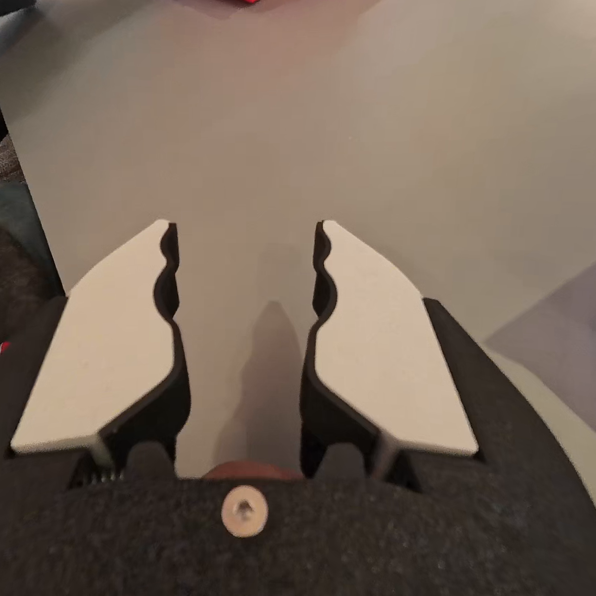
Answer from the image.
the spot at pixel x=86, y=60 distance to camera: 31.4 cm
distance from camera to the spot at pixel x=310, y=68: 27.9 cm
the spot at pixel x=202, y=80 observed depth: 28.5 cm
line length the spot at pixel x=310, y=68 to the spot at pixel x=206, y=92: 8.5 cm
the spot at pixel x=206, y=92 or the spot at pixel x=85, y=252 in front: the spot at pixel x=85, y=252
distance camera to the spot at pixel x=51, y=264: 30.7 cm
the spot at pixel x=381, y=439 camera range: 6.8 cm
